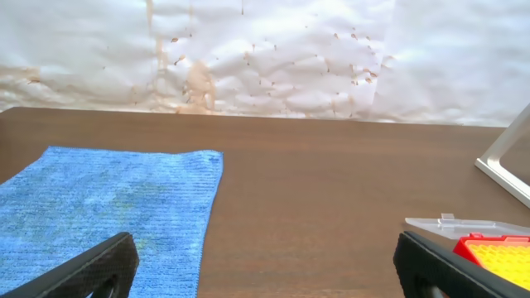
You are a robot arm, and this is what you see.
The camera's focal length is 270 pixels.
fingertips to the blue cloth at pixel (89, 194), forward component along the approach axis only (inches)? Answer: 8.2
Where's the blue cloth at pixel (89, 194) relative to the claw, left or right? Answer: left
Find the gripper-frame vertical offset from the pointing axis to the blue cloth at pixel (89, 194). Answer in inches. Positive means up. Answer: -5.5
